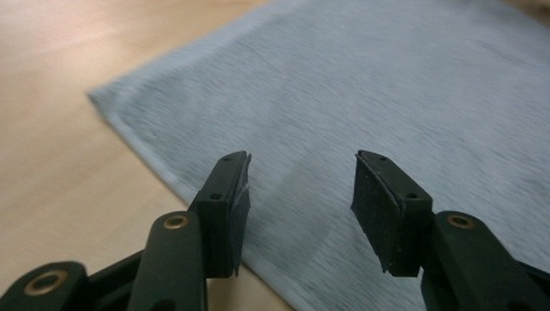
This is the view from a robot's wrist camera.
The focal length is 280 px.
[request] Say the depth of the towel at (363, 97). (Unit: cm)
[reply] Somewhere near 17.7 centimetres.
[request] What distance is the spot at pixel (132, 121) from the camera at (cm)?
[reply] Depth: 13.6 centimetres.
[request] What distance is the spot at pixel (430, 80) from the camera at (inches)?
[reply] I'd say 7.9 inches.
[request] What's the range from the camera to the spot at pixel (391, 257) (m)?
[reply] The camera is 0.075 metres from the spot at pixel (391, 257).
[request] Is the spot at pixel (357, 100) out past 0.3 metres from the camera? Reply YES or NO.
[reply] NO
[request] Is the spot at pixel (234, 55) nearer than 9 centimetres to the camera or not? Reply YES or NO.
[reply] NO
